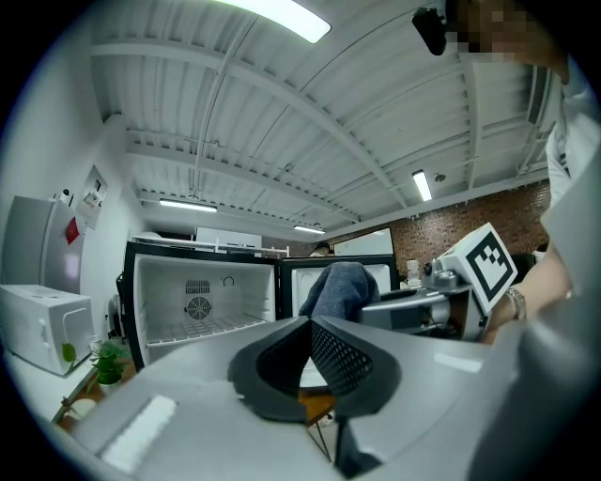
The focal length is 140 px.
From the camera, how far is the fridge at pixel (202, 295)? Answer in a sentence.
I'd say 43 cm.
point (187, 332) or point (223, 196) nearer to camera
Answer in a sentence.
That's point (187, 332).
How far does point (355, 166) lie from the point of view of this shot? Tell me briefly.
221 cm from the camera.
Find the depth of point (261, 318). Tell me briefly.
Somewhere near 46 cm.
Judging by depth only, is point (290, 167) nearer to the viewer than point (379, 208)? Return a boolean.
True
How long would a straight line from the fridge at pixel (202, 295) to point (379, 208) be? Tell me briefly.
Estimated: 412 cm.
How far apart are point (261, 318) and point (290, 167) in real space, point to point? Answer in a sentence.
My estimate is 239 cm.
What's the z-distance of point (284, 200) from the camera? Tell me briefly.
326 cm, roughly.
